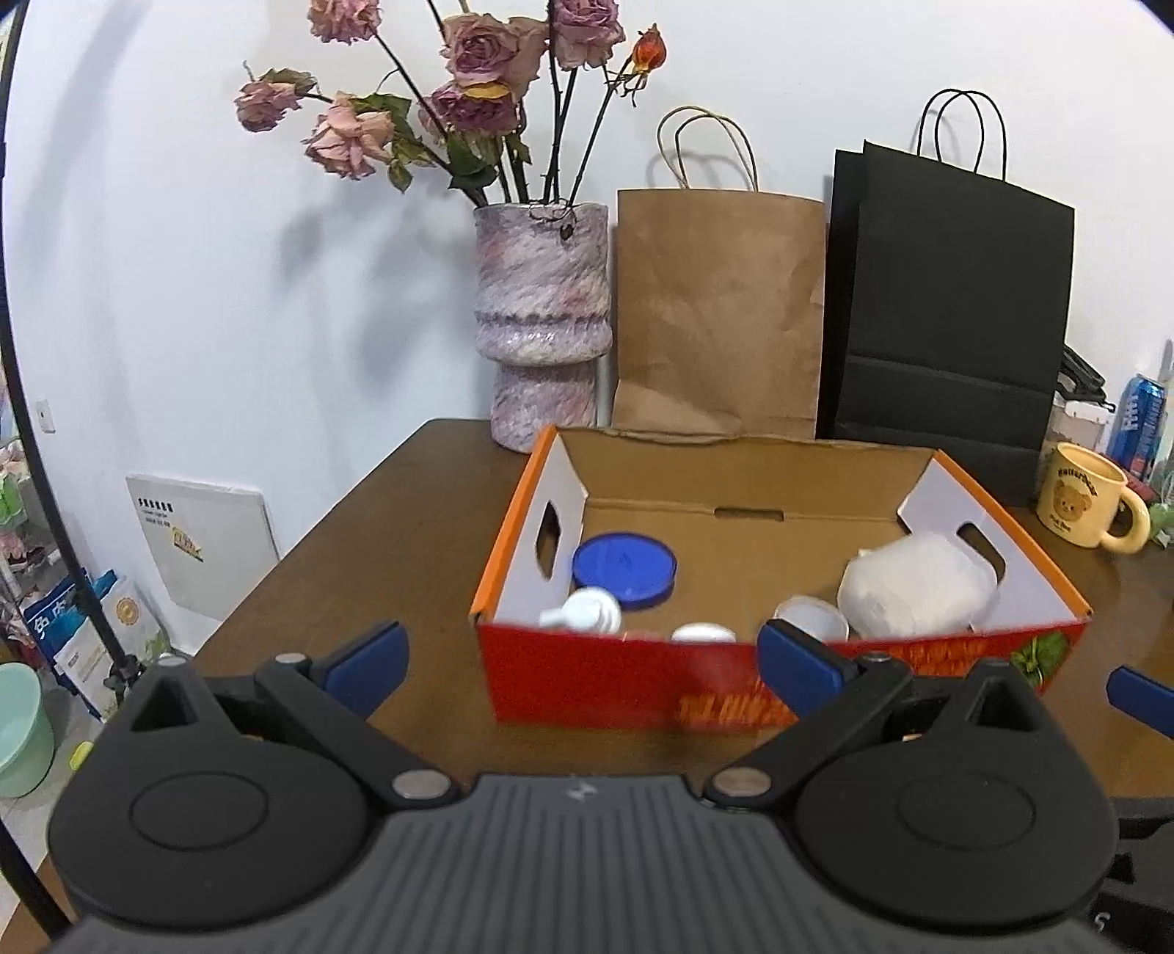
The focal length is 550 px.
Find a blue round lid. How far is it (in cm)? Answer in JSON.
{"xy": [624, 567], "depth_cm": 34.2}
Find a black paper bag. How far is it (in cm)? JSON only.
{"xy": [947, 307], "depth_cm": 39.8}
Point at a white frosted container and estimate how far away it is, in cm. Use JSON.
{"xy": [916, 586], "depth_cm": 25.2}
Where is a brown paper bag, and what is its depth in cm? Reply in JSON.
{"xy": [715, 315], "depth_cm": 48.6}
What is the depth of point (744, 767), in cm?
6.3
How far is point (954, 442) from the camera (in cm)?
44.4
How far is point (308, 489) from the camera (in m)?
0.750
